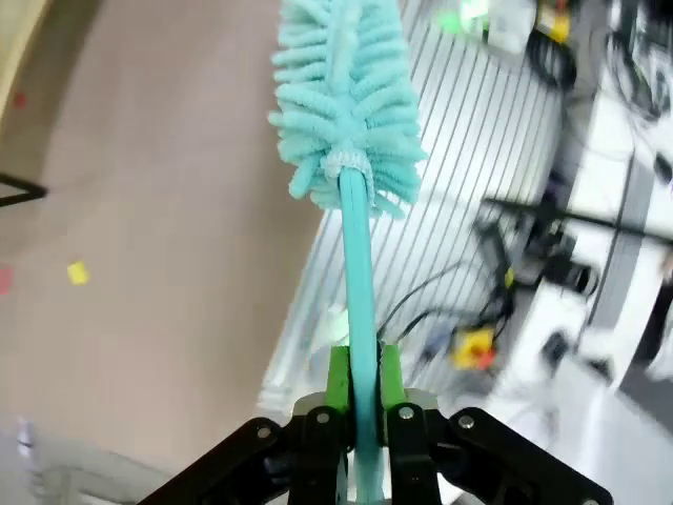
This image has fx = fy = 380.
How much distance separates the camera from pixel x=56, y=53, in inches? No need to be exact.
I'd estimate 14 inches.

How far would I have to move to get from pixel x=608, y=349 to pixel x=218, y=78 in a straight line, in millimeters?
I get 1143 millimeters.

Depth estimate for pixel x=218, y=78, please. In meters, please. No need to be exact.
I'd estimate 0.44 meters.

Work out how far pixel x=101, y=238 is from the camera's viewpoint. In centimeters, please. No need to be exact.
Around 45 centimeters.

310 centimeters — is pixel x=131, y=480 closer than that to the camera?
yes

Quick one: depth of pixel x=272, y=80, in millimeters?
Roughly 461 millimeters.

